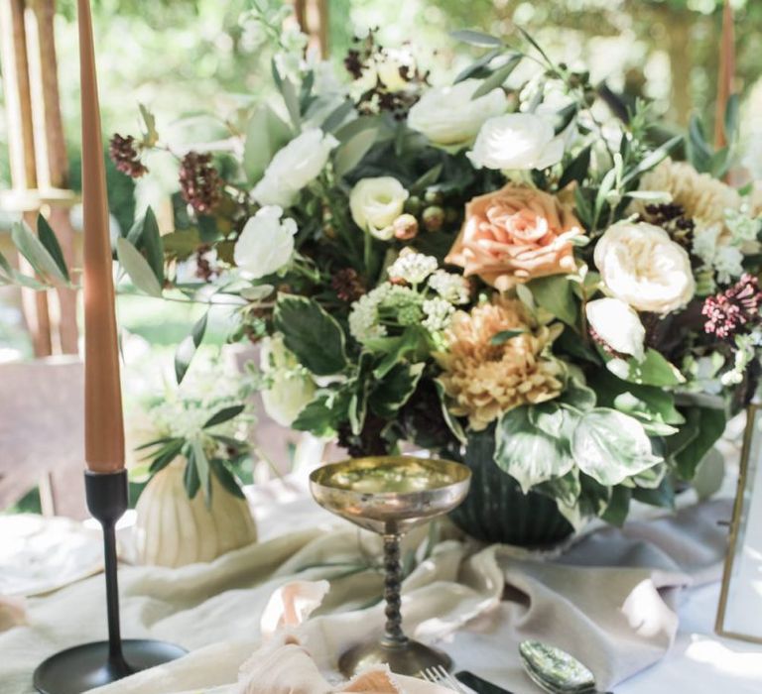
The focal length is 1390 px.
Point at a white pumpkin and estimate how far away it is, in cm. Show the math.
Pixel: (189, 521)
Opposite edges: (137, 519), (255, 525)
Size in pixels = √((255 - 137)² + (525 - 519)²) = 118 px
Actual size ≈ 9.3 cm
Distance from the camera = focal length · actual size / size in pixels = 1390 · 9.3 / 118 = 109.6 cm
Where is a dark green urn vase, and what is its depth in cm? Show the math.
Pixel: (505, 504)
Opposite edges: (460, 461), (548, 545)
Size in pixels = √((548 - 460)² + (545 - 461)²) = 122 px
Actual size ≈ 9.2 cm
Distance from the camera = focal length · actual size / size in pixels = 1390 · 9.2 / 122 = 104.8 cm
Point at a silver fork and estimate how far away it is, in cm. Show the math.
Pixel: (442, 678)
Opposite edges: (421, 670), (466, 692)
Size in pixels = √((466 - 421)² + (692 - 670)²) = 50 px
Actual size ≈ 3.2 cm
Distance from the camera = focal length · actual size / size in pixels = 1390 · 3.2 / 50 = 89.0 cm
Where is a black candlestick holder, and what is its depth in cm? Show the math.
Pixel: (115, 648)
Opposite edges: (97, 686), (115, 472)
Size in pixels = √((115 - 97)² + (686 - 472)²) = 215 px
Actual size ≈ 13.7 cm
Distance from the camera = focal length · actual size / size in pixels = 1390 · 13.7 / 215 = 88.6 cm
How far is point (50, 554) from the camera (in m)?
1.132
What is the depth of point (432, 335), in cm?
97.0
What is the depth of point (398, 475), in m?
0.934
